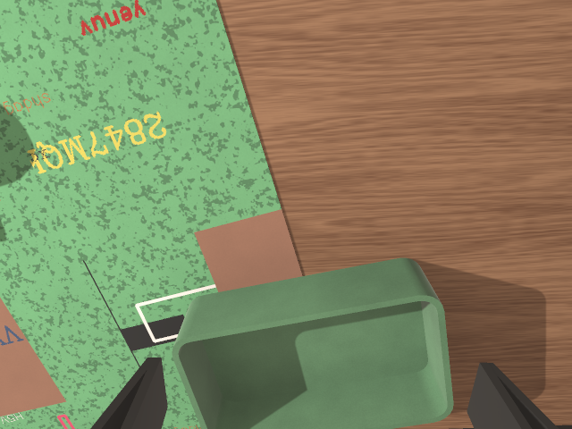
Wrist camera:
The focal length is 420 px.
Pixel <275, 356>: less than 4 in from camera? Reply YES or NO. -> NO.
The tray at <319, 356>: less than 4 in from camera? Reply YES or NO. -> NO.
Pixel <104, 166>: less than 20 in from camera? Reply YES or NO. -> YES.
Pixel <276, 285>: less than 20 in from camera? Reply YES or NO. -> YES.
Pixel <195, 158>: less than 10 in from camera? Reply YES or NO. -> YES.
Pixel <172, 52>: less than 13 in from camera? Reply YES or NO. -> YES.
